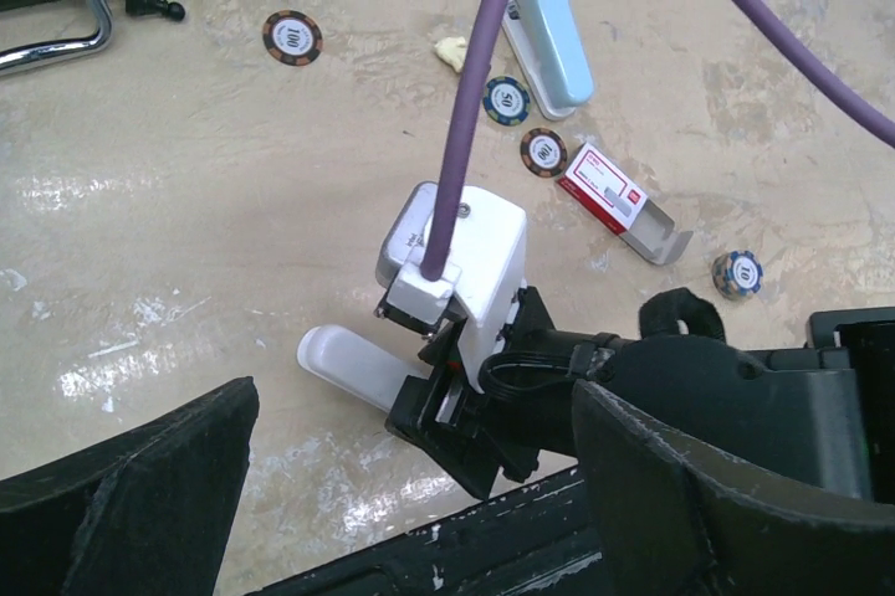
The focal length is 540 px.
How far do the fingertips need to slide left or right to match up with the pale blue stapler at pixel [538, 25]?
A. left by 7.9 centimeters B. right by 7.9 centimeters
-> B
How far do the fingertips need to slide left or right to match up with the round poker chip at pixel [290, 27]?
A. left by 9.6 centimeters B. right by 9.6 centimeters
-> A
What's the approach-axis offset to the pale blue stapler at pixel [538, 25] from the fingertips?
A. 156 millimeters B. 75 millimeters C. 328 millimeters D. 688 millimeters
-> C
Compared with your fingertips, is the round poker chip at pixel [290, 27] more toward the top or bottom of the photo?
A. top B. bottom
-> A
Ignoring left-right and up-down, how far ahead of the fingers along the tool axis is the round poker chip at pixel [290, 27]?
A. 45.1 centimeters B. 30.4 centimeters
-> B
